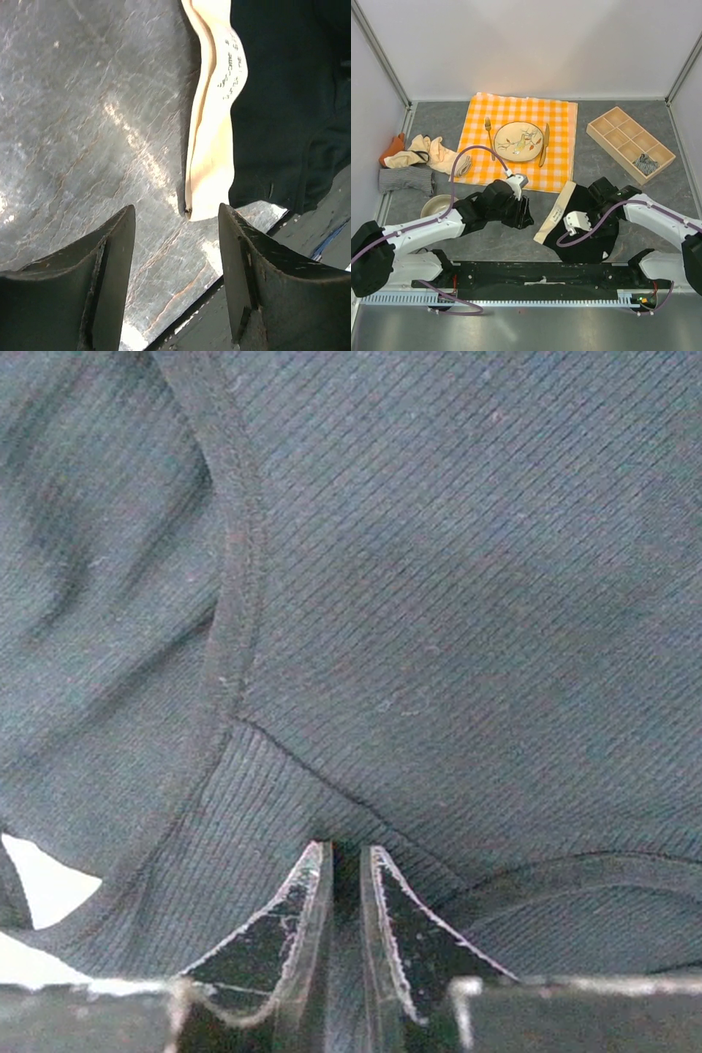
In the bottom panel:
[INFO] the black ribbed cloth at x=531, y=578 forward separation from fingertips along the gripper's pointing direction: 0.02 m.
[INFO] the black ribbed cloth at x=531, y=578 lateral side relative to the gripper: Right.
